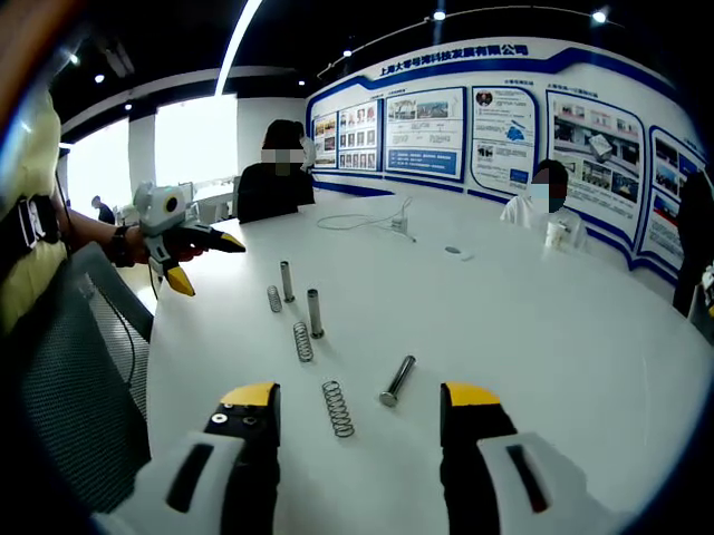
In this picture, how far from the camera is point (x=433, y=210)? About 93.2 cm.
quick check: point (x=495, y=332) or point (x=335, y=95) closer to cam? Point (x=495, y=332).
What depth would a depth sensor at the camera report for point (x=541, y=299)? About 32.5 cm.
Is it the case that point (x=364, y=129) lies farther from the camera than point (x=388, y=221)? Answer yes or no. Yes.
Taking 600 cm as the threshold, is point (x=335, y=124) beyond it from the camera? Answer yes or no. No.
